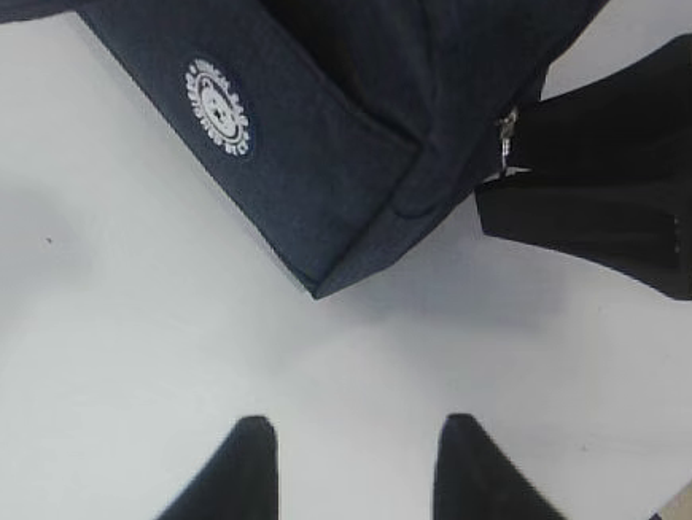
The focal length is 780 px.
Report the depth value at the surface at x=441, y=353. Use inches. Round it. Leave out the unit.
13
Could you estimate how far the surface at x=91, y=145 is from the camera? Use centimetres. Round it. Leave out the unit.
33
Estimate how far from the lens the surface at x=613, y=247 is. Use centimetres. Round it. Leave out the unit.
22
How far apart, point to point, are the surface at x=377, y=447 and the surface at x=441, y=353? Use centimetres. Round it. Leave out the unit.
5
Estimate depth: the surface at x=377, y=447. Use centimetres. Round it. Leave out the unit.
31
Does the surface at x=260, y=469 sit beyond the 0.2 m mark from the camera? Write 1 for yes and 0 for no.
0
